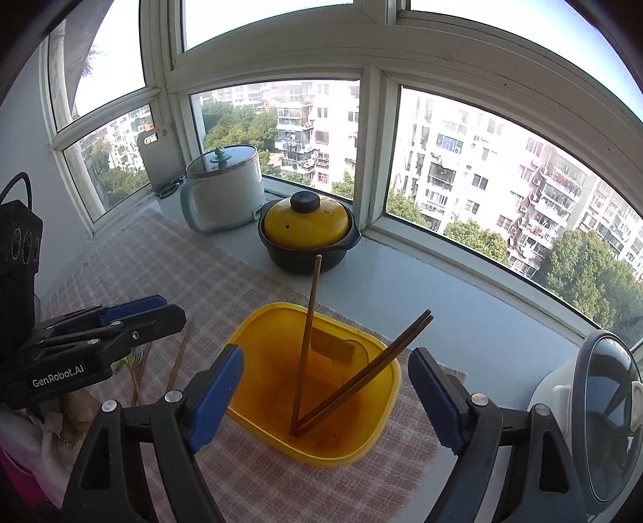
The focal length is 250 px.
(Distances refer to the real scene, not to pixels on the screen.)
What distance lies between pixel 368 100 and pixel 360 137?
0.238 ft

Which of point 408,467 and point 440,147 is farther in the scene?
point 440,147

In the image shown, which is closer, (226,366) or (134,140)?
(226,366)

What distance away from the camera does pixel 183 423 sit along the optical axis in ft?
0.209

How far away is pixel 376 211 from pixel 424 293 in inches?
7.93

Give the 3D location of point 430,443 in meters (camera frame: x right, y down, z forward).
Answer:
(0.135, 0.208, 0.243)

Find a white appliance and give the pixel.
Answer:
(595,419)

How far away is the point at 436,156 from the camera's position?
0.370 meters

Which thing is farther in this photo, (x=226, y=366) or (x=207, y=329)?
(x=207, y=329)

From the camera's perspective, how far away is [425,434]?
0.833ft

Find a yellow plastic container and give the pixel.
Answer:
(355, 429)

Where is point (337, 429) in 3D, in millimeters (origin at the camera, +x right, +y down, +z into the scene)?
(17, 183, 265)

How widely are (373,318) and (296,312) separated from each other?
0.186m

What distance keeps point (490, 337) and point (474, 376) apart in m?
0.086

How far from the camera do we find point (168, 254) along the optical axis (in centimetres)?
48.1

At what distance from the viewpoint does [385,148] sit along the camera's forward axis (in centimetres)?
39.6

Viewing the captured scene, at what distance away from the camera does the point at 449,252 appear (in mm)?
455

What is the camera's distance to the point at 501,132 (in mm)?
266

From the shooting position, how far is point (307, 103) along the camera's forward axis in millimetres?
430
